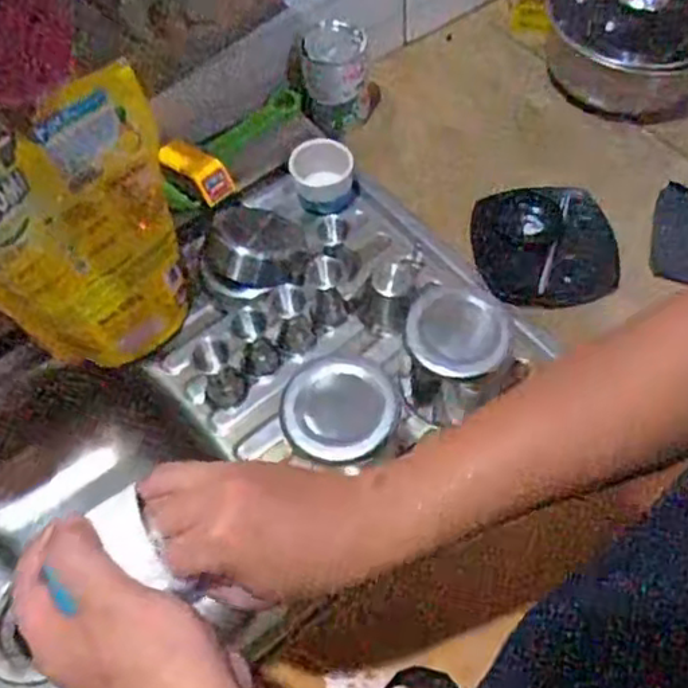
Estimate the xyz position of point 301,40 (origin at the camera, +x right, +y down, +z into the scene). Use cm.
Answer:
(-4.3, -32.4, 81.6)

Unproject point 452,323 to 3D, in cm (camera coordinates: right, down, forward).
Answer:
(9.5, -1.9, 65.9)

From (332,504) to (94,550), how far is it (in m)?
0.120

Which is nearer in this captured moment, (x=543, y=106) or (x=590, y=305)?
(x=590, y=305)

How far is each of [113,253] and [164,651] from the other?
413 mm

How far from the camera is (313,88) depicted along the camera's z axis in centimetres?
86.9

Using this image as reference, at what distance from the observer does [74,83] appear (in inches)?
24.63

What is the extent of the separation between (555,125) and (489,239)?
0.715ft

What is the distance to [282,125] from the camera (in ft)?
2.989

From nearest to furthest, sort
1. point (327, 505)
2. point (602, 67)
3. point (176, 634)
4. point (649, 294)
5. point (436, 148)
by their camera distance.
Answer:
point (176, 634) < point (327, 505) < point (649, 294) < point (602, 67) < point (436, 148)

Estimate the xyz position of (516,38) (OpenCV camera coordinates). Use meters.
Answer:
(0.230, -0.405, 0.985)

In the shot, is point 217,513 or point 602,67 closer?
point 217,513

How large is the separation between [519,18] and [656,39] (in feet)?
0.576

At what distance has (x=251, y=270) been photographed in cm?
82.3

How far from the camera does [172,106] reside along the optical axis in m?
0.882

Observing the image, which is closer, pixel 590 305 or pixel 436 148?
pixel 590 305

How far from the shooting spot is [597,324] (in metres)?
0.751

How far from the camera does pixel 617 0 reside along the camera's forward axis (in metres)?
0.864

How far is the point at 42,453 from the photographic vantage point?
0.825 meters

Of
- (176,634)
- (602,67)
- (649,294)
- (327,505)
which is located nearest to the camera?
(176,634)

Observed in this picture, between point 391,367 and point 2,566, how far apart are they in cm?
43.4

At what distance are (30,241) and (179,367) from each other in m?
0.187

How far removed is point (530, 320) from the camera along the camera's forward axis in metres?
0.763
